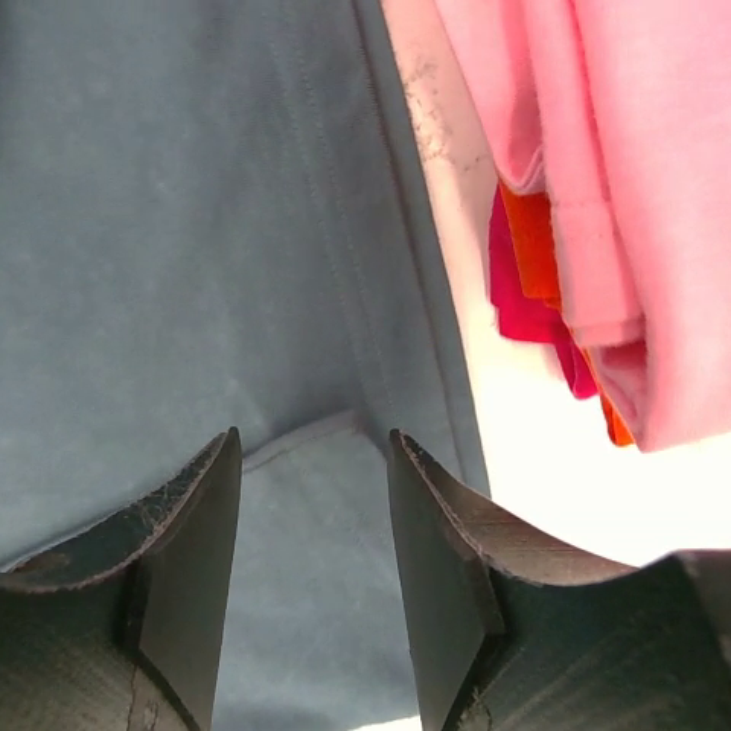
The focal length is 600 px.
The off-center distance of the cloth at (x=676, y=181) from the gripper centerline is 60 millimeters right.
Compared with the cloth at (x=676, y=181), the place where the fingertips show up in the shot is lower.
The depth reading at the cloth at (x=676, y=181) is 96 millimeters.
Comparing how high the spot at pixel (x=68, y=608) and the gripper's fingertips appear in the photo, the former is lower.
